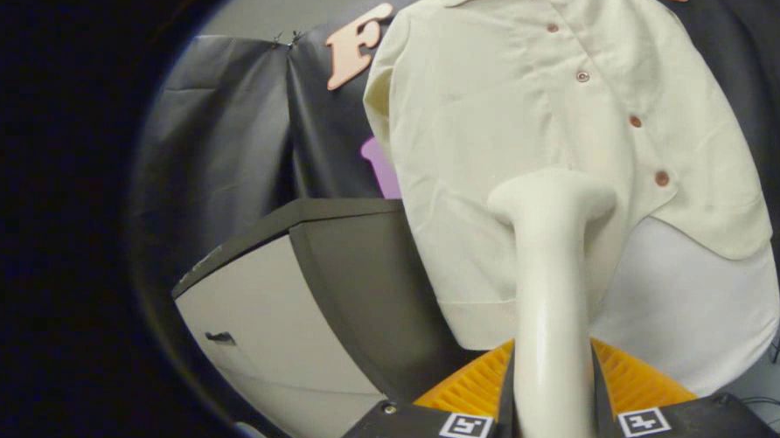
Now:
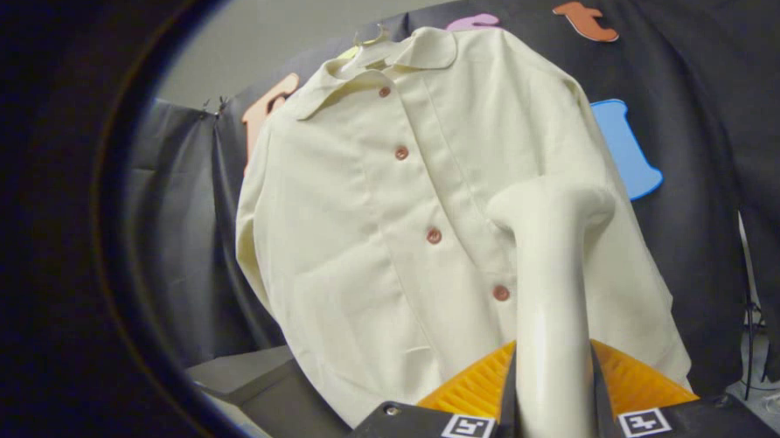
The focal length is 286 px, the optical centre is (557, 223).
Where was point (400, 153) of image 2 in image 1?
[552, 28]
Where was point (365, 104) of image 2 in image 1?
[513, 0]
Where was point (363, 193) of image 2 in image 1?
[519, 50]
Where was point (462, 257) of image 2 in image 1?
[605, 98]
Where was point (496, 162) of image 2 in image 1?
[627, 46]
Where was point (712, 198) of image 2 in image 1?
[770, 143]
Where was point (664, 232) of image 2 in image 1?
hidden
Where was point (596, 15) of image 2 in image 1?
out of view
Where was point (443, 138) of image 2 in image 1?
[584, 25]
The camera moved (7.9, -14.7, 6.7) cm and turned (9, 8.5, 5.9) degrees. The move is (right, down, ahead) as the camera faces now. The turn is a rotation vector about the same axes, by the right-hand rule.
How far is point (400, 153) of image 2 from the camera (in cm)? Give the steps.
Same point in image 1: (552, 28)
Lens distortion: too large to triangulate
Depth ≈ 24.6 cm
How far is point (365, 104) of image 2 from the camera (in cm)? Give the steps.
Same point in image 1: (513, 0)
Lens distortion: too large to triangulate
Depth ≈ 24.2 cm
